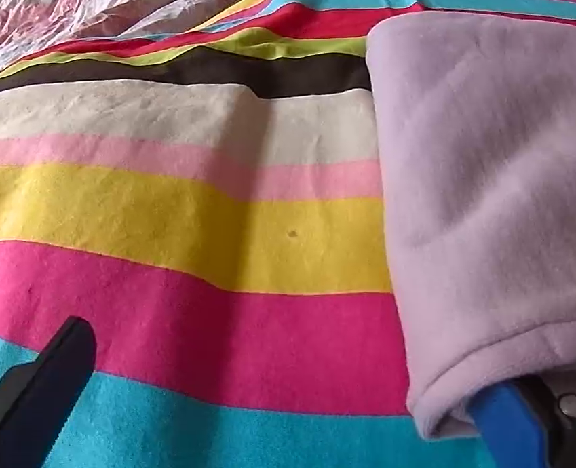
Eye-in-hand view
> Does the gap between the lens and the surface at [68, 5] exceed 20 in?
yes
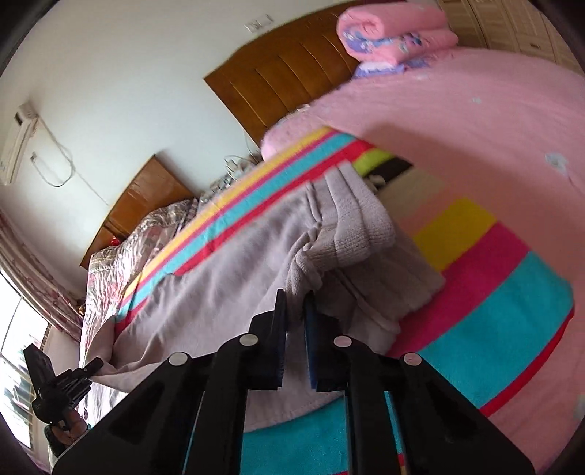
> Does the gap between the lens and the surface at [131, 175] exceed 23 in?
yes
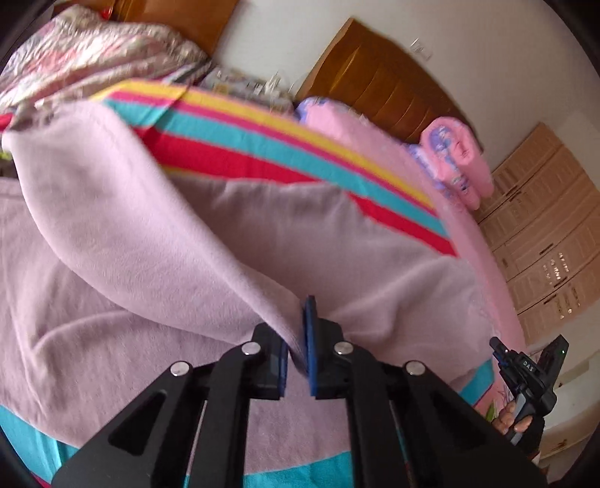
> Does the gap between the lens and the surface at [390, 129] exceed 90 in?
no
